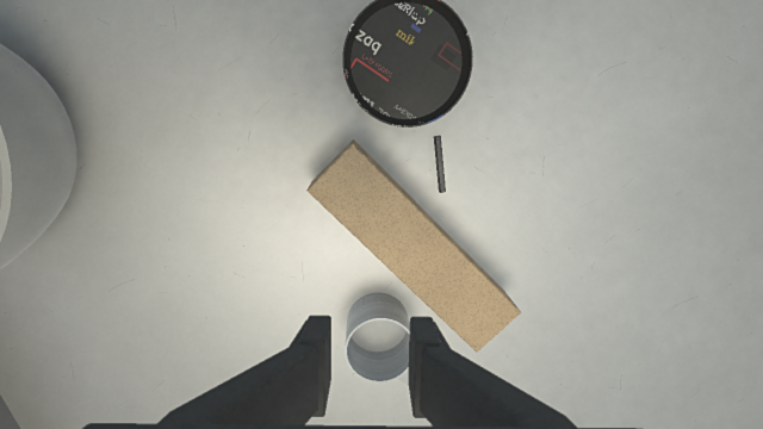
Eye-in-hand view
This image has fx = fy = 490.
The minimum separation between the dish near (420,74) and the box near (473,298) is 1.8 cm.
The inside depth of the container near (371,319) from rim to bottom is 3.7 cm.
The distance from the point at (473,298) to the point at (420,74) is 14.3 cm.
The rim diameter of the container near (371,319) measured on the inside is 4.1 cm.
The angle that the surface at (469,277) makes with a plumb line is 90°.
